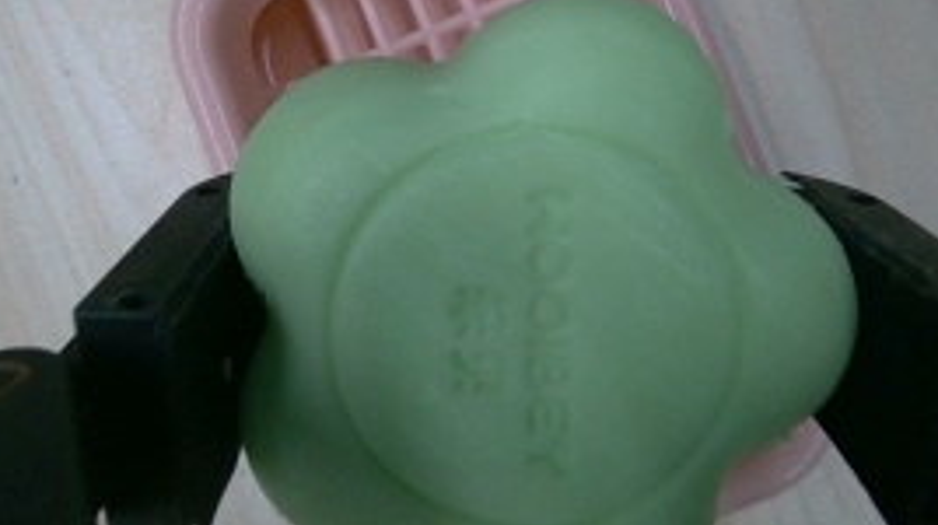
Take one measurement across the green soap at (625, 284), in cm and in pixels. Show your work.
True span ≈ 5.5 cm
Endpoints: (266, 295), (847, 278)
Apparent span = √((847 - 266)² + (295 - 278)²) = 581 px
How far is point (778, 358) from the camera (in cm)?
6.8
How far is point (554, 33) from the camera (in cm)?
6.8
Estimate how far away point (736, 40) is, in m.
0.156
